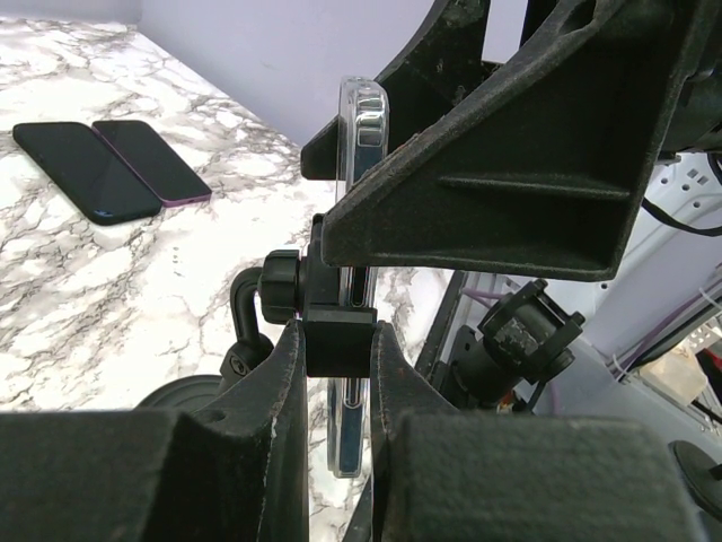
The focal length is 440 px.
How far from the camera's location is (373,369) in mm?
102

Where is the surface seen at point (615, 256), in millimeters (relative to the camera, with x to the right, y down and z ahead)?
(67, -5, 117)

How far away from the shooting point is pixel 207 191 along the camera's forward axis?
1.715 feet

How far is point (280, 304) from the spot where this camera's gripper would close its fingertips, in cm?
2.7

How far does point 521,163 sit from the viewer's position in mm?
115

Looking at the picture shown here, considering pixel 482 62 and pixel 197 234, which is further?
pixel 197 234

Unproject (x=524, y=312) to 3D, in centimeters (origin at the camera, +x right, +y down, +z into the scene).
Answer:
(15.3, 3.4, 42.5)

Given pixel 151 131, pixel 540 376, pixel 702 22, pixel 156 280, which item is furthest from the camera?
pixel 151 131

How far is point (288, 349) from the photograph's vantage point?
115 millimetres

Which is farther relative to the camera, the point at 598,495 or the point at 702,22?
the point at 702,22

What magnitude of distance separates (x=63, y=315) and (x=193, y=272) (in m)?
0.120

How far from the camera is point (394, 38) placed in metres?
0.663

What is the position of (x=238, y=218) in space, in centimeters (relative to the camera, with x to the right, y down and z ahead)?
(-15.2, -7.0, 53.1)

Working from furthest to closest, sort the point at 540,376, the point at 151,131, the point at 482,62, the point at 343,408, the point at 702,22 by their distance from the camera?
the point at 151,131
the point at 540,376
the point at 482,62
the point at 343,408
the point at 702,22

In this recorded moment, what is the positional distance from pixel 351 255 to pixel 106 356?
0.291 metres

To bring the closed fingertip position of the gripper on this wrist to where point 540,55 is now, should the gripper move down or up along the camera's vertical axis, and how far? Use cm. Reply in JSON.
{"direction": "up", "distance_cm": 6.9}

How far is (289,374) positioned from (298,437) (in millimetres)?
13

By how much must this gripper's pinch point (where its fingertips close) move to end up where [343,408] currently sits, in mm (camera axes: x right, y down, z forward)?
(-1, 30, 15)

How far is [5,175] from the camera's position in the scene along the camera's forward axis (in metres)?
0.401

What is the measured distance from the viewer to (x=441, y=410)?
77 millimetres

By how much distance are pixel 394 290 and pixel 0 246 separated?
0.409 meters

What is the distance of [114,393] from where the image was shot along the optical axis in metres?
0.313

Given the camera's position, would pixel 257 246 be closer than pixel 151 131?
Yes

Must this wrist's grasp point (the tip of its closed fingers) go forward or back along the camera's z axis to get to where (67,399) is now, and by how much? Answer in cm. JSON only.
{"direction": "forward", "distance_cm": 14.5}

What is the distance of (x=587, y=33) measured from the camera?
0.310ft

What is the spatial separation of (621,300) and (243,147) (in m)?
0.636

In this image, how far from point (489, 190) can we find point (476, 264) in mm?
21
